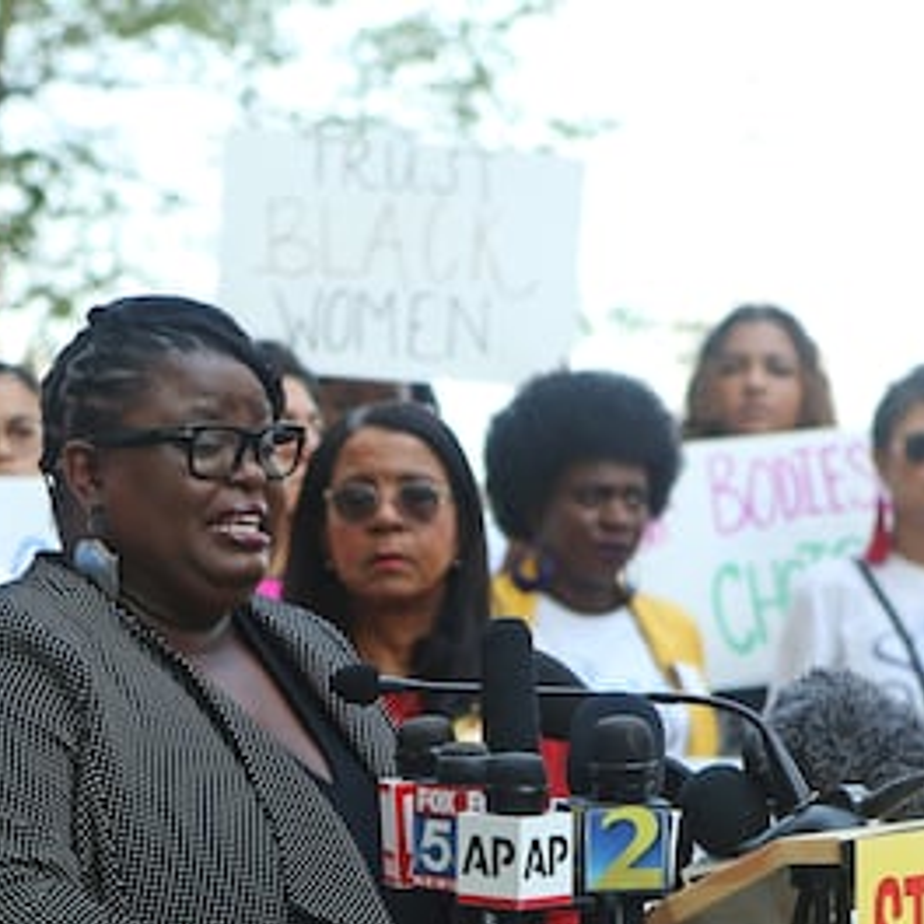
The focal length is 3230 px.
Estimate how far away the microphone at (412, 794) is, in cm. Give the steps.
Edge pixels: (416, 719), (416, 888)
Physical size across the line of sight ≈ 16.5 cm
Size in pixels = 888 − 719 = 169 px
Depth = focal length × physical size ÷ size in pixels = 3230 × 16.5 ÷ 169 = 315.4 cm
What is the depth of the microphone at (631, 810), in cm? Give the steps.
Edge pixels: (622, 695), (627, 897)
Physical size across the line of sight ≈ 19.1 cm
Size in pixels = √((627 − 622)² + (897 − 695)²) = 202 px
Depth = focal length × physical size ÷ size in pixels = 3230 × 19.1 ÷ 202 = 305.4 cm
